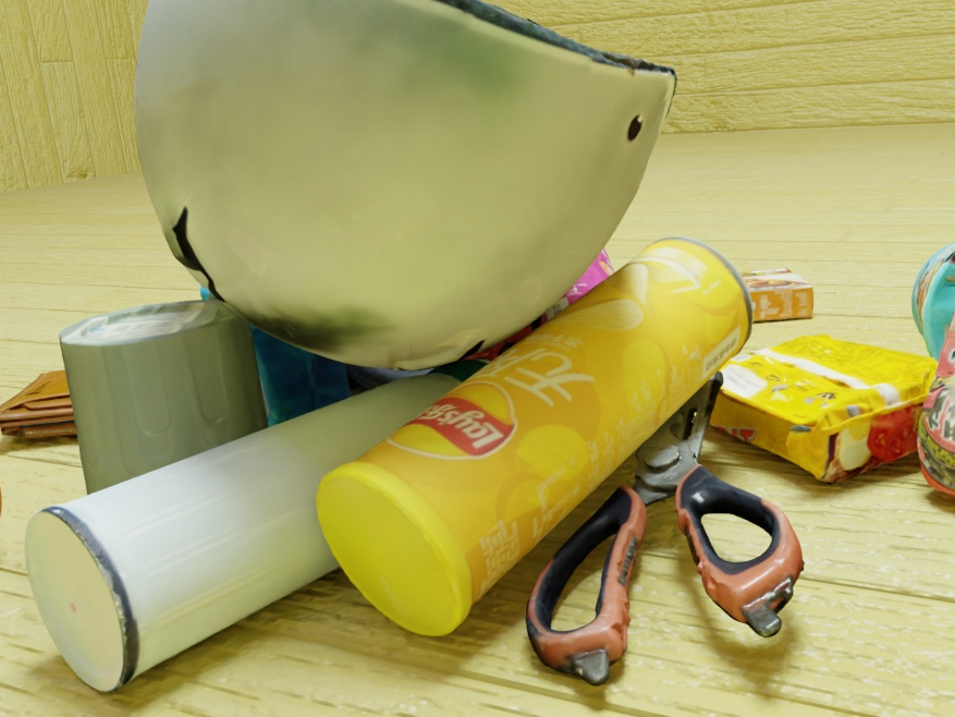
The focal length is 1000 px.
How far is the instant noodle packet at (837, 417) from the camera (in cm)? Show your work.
Opposite edges: (713, 410), (921, 410)
Actual size across the line of sight ≈ 10.8 cm
Size in pixels = 921 − 713 = 208 px
Distance from the camera = focal length × actual size / size in pixels = 1000 × 10.8 / 208 = 51.9 cm
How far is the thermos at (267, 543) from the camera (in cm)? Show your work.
Opposite edges: (26, 532), (475, 367)
Actual size across the line of sight ≈ 20.3 cm
Size in pixels = √((475 − 26)² + (532 − 367)²) = 478 px
Distance from the camera = focal length × actual size / size in pixels = 1000 × 20.3 / 478 = 42.5 cm
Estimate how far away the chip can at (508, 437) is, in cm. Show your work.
Opposite edges: (356, 588), (706, 244)
Actual size across the line of sight ≈ 20.6 cm
Size in pixels = √((706 − 356)² + (588 − 244)²) = 491 px
Distance from the camera = focal length × actual size / size in pixels = 1000 × 20.6 / 491 = 42.0 cm
